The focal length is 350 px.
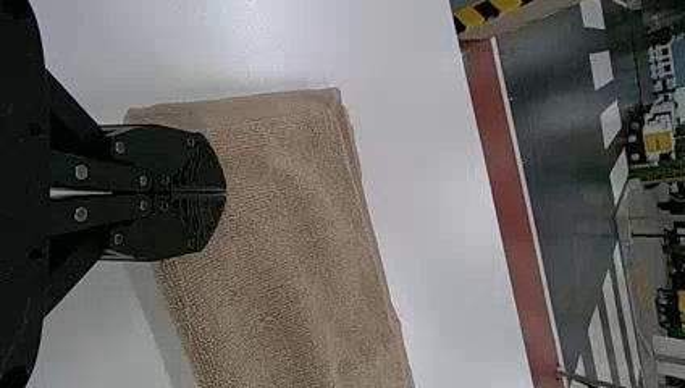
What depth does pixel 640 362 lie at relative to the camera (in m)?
5.22

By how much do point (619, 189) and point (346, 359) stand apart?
7370 mm

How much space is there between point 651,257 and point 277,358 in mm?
8956

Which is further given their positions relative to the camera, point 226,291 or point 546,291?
point 546,291

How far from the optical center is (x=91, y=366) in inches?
6.57

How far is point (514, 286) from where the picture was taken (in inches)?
100.29

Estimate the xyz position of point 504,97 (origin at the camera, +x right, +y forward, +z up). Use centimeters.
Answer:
(127.8, 274.4, 74.7)

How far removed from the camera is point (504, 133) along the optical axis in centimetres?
268.2

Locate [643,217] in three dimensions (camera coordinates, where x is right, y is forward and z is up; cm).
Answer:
(531.7, 611.3, -44.0)

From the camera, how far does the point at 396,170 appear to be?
0.34m

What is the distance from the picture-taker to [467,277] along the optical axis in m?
0.41

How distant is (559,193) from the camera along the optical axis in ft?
11.60

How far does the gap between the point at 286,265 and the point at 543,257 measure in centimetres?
336.6

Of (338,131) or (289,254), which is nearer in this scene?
(289,254)

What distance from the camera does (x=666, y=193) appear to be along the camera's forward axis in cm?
724.0

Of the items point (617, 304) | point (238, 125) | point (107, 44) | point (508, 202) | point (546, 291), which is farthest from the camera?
point (617, 304)

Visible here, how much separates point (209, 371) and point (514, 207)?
2.85 metres

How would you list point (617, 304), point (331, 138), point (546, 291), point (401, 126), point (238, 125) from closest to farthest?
point (238, 125), point (331, 138), point (401, 126), point (546, 291), point (617, 304)

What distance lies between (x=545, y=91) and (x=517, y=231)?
1.72m

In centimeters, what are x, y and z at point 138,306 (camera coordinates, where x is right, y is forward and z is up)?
(-10.7, 18.2, -6.0)

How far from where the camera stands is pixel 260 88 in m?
0.24

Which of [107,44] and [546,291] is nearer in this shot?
[107,44]

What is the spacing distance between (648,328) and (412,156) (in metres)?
7.91
